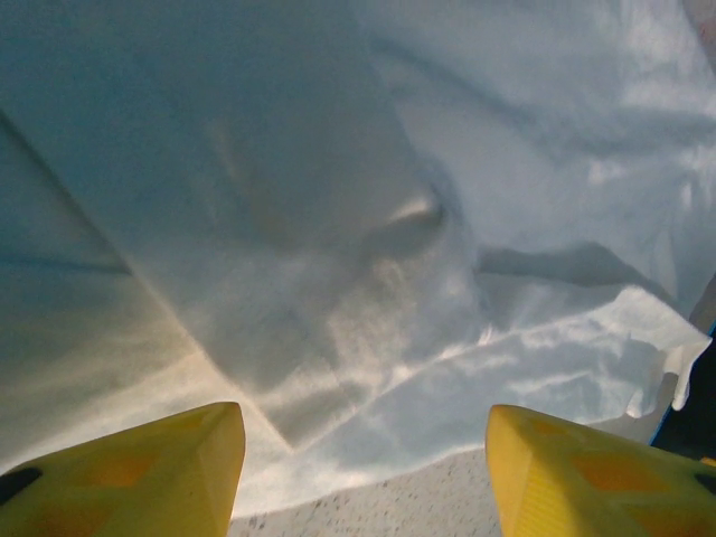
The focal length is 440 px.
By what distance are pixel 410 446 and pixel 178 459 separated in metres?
0.158

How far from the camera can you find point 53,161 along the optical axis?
3.34 inches

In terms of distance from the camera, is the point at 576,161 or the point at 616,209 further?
the point at 616,209

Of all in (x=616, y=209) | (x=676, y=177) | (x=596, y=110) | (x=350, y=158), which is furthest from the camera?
(x=676, y=177)

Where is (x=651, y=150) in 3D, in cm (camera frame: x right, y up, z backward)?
(16.3, 6.5, -24.0)

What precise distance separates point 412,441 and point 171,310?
0.453 feet

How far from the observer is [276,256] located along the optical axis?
0.404 feet

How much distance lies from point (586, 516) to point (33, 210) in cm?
10.8

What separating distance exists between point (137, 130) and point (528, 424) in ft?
0.320

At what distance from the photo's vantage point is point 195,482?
2.73 inches

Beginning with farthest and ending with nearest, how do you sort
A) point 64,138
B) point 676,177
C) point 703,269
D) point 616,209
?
point 703,269 → point 676,177 → point 616,209 → point 64,138

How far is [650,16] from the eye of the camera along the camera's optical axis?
0.191 m

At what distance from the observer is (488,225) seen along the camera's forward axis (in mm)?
177

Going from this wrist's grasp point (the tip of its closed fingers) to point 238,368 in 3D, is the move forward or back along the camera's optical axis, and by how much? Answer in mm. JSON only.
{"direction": "forward", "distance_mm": 35}

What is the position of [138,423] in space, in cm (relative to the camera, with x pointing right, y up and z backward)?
(-5.9, -4.2, -11.7)

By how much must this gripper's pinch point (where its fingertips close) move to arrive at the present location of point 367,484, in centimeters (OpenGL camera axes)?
(0.3, -6.4, -10.2)

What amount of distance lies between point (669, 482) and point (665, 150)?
9.96 inches

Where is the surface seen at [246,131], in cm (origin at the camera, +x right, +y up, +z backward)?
(-2.7, 3.3, -10.5)

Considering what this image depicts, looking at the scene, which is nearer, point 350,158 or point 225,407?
point 225,407

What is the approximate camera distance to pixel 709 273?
41.6cm

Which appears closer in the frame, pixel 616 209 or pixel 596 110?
pixel 596 110

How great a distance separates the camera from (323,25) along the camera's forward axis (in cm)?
10.7

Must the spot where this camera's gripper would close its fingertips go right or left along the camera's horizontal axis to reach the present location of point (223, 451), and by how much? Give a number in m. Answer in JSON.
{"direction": "left", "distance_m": 0.027}

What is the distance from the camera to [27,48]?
7.7 cm

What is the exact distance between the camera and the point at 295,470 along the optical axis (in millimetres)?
160

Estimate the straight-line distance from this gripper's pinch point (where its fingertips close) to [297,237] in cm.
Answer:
5.6
